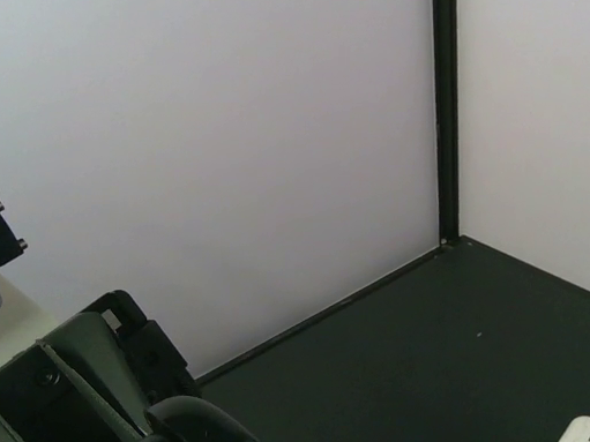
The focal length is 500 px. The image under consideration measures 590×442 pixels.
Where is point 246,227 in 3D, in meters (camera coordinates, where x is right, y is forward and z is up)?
(-0.071, 0.764, -0.010)

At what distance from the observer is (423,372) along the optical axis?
0.666 m

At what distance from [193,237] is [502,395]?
1.519 ft

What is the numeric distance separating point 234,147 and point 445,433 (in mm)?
460

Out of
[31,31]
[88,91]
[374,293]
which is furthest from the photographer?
[374,293]

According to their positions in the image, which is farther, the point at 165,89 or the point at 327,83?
the point at 327,83

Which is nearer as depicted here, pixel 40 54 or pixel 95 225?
pixel 40 54

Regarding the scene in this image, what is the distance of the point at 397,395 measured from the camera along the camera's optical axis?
63.9 centimetres

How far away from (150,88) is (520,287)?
628mm

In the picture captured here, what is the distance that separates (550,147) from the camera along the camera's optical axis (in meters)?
0.732

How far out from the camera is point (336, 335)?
76.3 cm

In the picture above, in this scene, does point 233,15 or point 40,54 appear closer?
point 40,54

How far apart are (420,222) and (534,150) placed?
0.266 m

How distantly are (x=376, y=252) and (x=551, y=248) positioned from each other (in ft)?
0.985

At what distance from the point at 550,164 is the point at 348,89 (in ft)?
1.099

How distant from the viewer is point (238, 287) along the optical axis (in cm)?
79.1

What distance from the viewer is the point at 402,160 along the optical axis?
883 millimetres

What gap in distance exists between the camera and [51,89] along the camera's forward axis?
575mm

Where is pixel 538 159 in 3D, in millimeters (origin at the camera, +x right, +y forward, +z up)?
(385, 757, 96)

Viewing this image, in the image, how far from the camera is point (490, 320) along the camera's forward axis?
0.732 meters

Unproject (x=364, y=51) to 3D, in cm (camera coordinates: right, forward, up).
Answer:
(10.9, 76.8, 26.4)

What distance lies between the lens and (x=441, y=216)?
3.217ft

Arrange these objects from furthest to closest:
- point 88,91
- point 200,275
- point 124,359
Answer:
point 200,275 > point 88,91 > point 124,359
